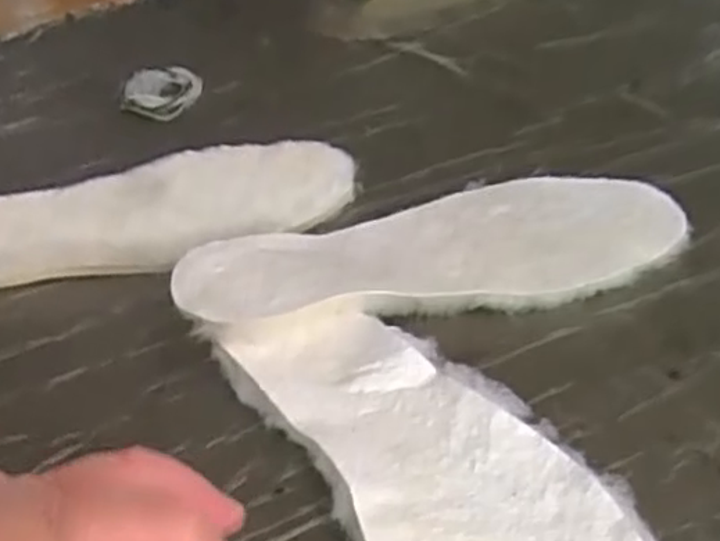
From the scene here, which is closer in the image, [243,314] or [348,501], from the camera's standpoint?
[348,501]

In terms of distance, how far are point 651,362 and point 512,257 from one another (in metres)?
0.089

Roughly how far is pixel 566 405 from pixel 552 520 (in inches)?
3.03

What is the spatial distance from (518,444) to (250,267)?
0.524 feet

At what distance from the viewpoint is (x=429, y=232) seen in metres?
0.483

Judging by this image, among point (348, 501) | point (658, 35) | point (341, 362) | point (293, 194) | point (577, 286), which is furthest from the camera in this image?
point (658, 35)

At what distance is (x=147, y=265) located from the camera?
482mm

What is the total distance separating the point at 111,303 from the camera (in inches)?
18.49

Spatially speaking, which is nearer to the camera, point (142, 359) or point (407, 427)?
point (407, 427)

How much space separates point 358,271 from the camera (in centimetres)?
44.3

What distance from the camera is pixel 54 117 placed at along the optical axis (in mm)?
635

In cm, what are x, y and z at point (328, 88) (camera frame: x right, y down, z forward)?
(-2.4, -13.4, 63.9)

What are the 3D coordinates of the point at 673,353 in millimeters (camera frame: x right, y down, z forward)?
(150, 39, 425)

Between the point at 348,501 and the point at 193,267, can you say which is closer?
the point at 348,501

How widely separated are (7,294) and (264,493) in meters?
0.202

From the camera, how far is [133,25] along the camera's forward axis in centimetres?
73.2

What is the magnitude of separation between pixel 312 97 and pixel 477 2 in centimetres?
20.9

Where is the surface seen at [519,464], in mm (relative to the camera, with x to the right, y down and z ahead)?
(65, 78, 360)

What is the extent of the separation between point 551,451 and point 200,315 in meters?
0.166

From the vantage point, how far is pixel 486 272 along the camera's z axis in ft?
1.482

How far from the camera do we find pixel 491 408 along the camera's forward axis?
1.243 feet

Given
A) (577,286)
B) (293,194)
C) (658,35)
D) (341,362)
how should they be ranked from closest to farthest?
(341,362)
(577,286)
(293,194)
(658,35)

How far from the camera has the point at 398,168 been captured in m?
0.557
